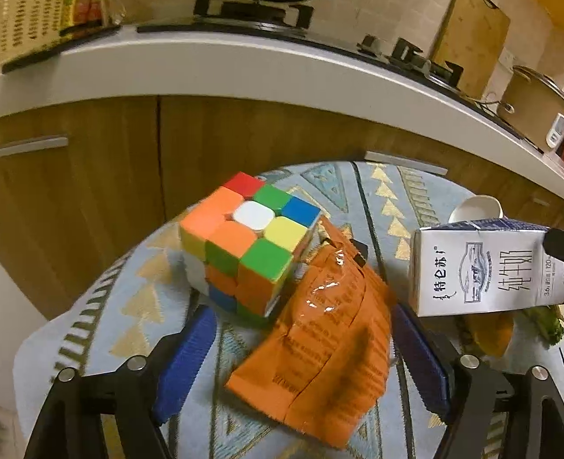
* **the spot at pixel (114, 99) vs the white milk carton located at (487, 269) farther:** the spot at pixel (114, 99)
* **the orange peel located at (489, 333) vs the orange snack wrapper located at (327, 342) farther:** the orange peel
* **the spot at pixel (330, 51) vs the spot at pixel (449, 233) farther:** the spot at pixel (330, 51)
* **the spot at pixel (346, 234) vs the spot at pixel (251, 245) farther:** the spot at pixel (346, 234)
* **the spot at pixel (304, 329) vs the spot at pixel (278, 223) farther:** the spot at pixel (278, 223)
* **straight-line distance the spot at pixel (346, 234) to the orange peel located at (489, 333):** 13.8 centimeters
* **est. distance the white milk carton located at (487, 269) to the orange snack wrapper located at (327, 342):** 11.2 centimeters
